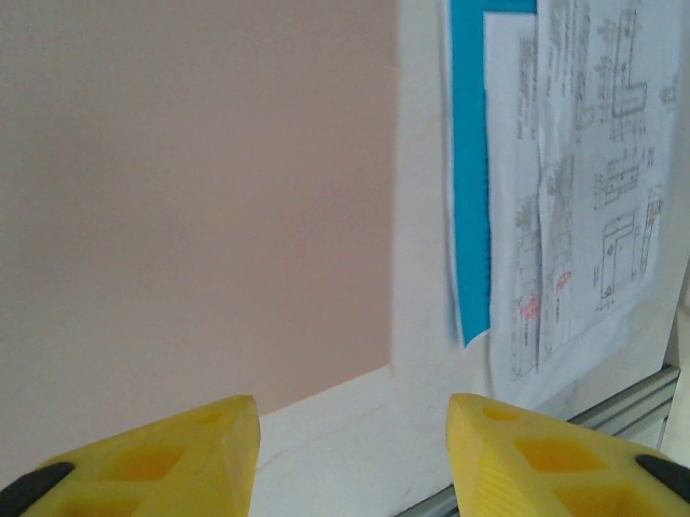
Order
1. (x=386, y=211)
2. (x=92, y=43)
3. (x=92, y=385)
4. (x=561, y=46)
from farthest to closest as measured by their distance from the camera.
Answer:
1. (x=561, y=46)
2. (x=386, y=211)
3. (x=92, y=385)
4. (x=92, y=43)

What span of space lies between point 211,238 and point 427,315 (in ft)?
0.466

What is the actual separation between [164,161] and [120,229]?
3.1 cm

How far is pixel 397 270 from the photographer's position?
0.240m

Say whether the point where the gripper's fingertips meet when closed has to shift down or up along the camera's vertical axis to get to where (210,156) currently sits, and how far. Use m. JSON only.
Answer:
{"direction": "up", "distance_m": 0.076}

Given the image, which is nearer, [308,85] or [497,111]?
[308,85]

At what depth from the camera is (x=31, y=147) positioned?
0.139 meters

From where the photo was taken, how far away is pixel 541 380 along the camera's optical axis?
359mm

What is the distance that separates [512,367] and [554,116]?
0.187 metres

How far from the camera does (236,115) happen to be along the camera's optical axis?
172 millimetres

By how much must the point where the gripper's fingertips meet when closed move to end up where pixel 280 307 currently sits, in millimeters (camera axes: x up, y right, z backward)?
(11, -33, -111)

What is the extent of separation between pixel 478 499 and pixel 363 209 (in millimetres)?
159

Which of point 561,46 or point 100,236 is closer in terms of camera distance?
point 100,236

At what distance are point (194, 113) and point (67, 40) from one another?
0.045 m

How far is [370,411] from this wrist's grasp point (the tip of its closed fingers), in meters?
0.172

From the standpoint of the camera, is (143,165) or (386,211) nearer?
(143,165)

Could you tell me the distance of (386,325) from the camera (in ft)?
0.805

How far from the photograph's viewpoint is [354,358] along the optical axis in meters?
0.238

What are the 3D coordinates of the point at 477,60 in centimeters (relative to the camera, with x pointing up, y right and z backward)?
(11.0, 7.4, -23.5)

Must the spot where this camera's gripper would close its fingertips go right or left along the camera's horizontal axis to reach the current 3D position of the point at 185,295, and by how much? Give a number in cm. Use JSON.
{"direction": "left", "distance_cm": 6.9}

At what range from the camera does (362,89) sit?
0.201 meters

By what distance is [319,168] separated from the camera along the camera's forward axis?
199 millimetres

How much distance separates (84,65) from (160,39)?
0.089 feet

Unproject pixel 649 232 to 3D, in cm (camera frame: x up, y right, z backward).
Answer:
(2.5, 29.4, -40.6)

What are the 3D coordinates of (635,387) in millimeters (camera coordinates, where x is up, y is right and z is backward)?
(-149, 334, -483)

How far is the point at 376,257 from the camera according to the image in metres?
0.230

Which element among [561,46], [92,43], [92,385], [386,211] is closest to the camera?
[92,43]
